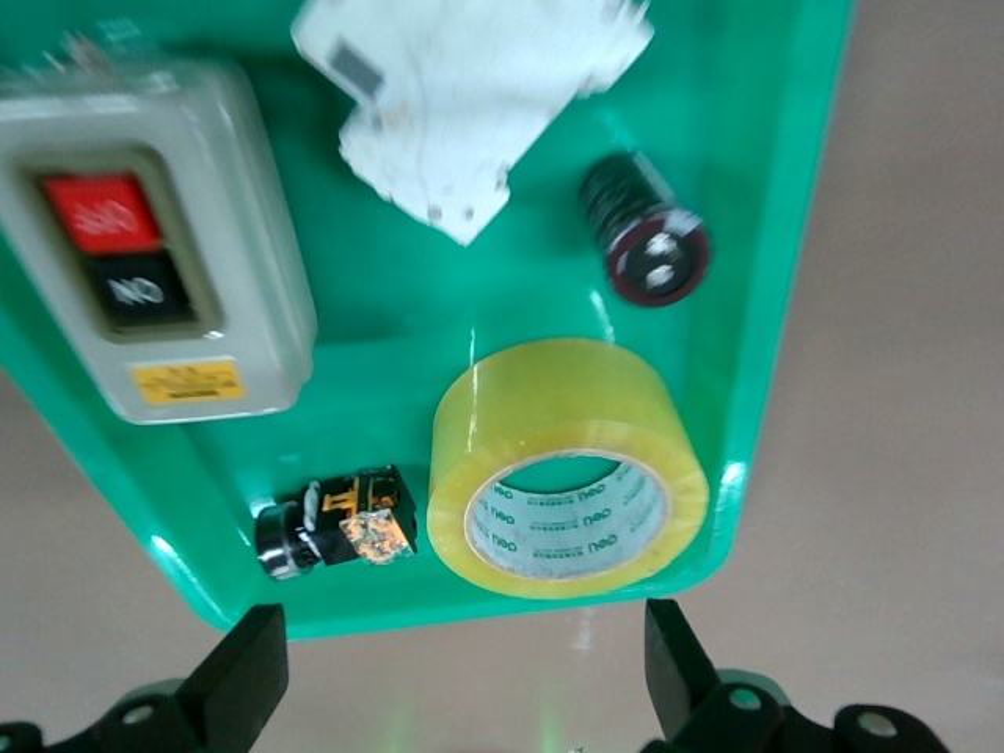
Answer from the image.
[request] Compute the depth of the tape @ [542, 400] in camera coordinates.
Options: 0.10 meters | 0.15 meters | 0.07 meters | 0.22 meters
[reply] 0.22 meters
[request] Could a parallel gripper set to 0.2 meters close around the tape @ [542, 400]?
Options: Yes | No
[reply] Yes
